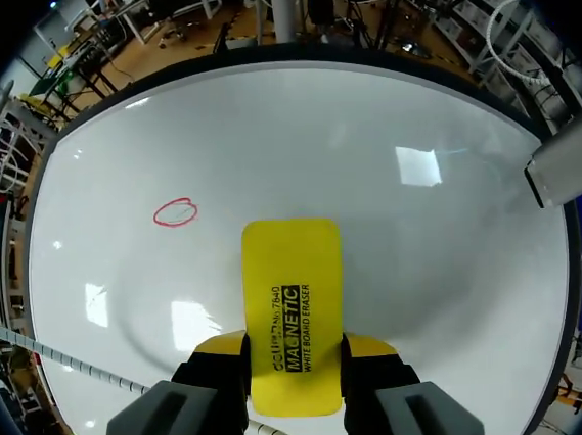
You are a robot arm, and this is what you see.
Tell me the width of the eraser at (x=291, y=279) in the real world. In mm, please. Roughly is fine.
About 44 mm.

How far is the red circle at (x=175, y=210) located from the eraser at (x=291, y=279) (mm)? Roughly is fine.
About 102 mm.

